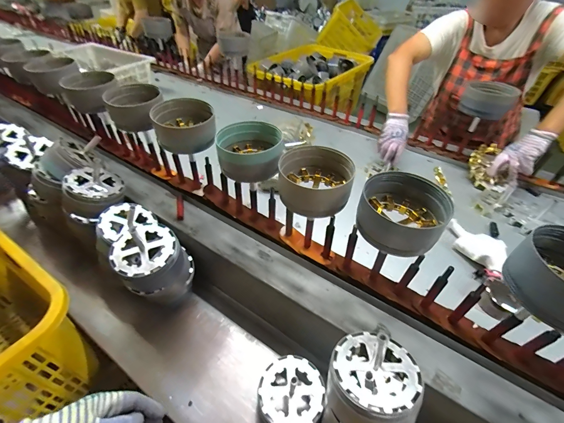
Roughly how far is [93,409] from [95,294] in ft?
1.693

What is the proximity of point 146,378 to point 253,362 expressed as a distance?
24.9 centimetres

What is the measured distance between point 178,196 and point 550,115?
41.74 inches

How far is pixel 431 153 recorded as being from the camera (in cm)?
101.1

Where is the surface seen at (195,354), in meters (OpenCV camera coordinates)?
(-0.207, 0.342, 0.678)

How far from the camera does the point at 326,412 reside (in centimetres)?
53.1

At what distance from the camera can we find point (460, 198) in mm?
839

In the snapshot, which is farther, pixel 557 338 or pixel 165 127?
pixel 165 127

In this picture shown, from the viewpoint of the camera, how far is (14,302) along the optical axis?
100.4 centimetres

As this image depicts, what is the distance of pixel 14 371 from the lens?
0.573m

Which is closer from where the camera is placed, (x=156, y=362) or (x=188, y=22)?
(x=156, y=362)

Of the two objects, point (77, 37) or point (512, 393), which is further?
point (77, 37)

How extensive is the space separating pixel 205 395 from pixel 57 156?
0.722m

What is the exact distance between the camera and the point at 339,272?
62.0 cm

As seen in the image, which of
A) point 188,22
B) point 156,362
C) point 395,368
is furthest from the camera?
point 188,22

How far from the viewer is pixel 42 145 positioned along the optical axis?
873 millimetres

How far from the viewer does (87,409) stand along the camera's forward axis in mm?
342

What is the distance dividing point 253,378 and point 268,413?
109mm

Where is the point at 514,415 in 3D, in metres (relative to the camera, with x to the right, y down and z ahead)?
(0.369, 0.323, 0.449)

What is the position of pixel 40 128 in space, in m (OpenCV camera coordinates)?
(-1.016, -0.348, 1.190)

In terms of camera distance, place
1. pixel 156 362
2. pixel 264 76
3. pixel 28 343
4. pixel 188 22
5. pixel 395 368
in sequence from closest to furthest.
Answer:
pixel 395 368
pixel 28 343
pixel 156 362
pixel 264 76
pixel 188 22

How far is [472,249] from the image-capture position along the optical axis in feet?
2.191

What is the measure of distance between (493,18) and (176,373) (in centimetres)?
135.0
